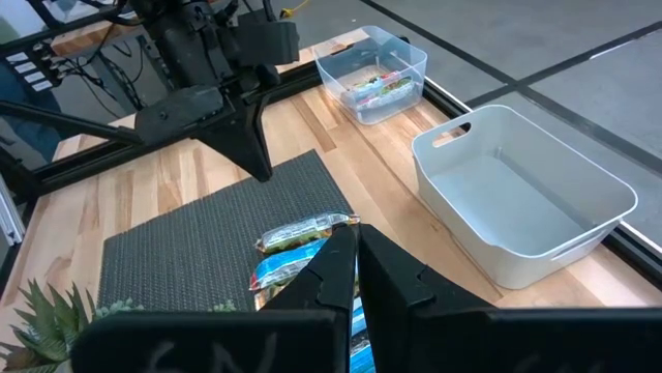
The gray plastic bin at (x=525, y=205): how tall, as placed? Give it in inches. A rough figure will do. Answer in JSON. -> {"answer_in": 3}
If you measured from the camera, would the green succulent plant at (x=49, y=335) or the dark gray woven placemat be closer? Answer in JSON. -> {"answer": "green succulent plant"}
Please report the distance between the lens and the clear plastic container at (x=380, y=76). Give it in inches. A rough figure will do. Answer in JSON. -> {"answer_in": 27}
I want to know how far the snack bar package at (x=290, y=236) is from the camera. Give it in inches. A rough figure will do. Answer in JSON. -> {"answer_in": 17}
